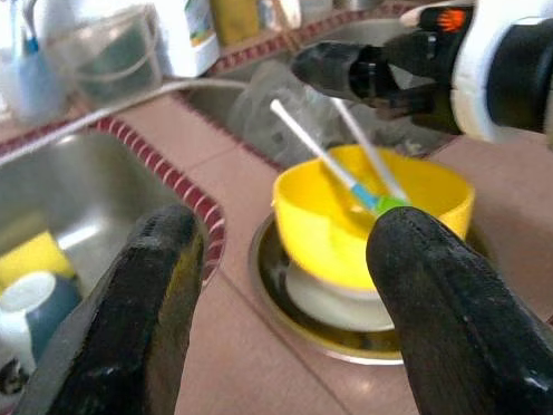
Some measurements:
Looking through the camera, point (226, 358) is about 263mm away.
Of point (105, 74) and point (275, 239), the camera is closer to point (275, 239).
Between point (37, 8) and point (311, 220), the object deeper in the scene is point (37, 8).
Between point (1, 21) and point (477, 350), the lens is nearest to point (477, 350).
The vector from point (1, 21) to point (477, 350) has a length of 607mm.
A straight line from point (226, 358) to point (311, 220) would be 100mm long.
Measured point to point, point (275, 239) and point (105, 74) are 320mm apart.
